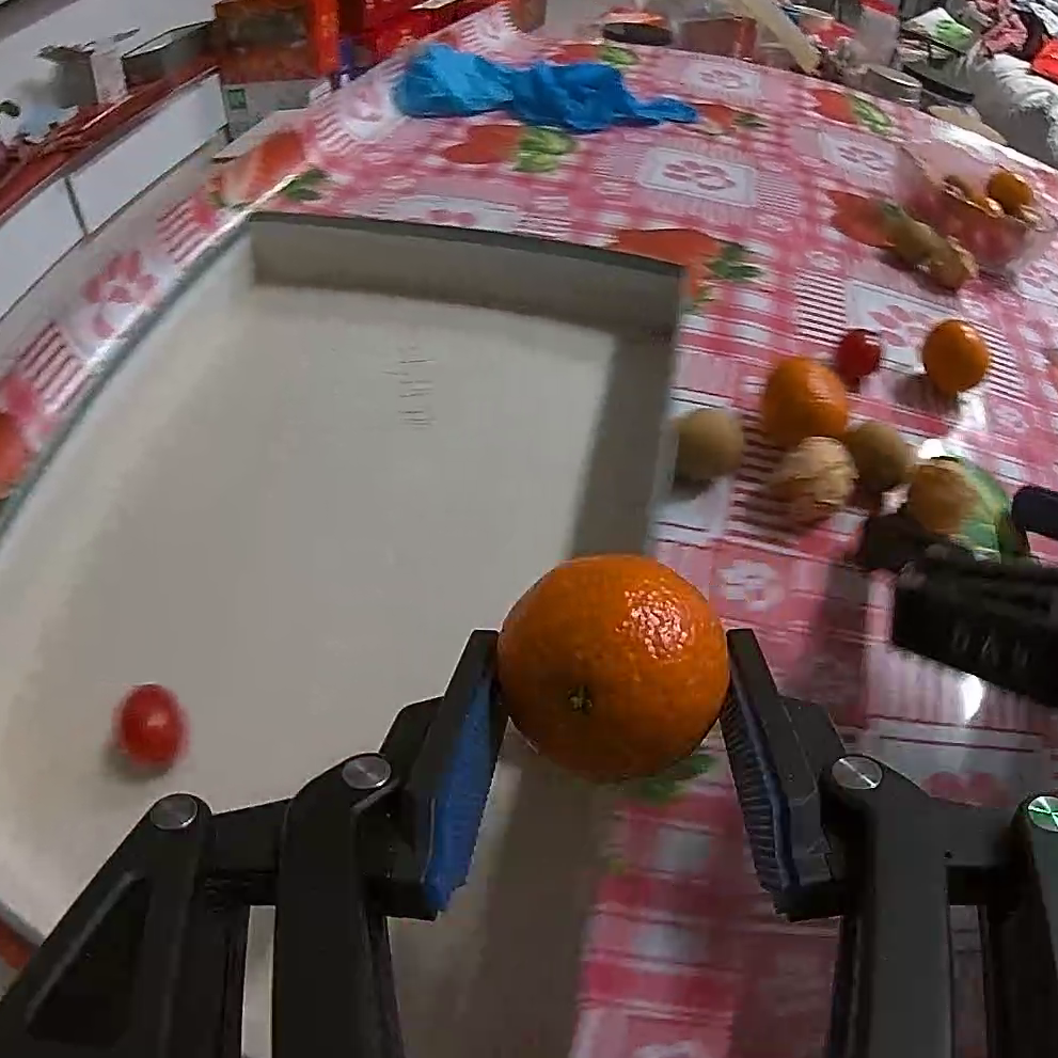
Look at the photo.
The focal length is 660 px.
Width of the large orange @ (x=615, y=670) please. Reply in plain English.
=> I'd say 3.7 centimetres.
Give me the depth of the large orange @ (x=615, y=670). Reply in plain English.
=> Around 9.5 centimetres.
quick check: the small red tomato @ (x=153, y=719) or the white tray closer to cam? Reply in plain English.
=> The small red tomato, I think.
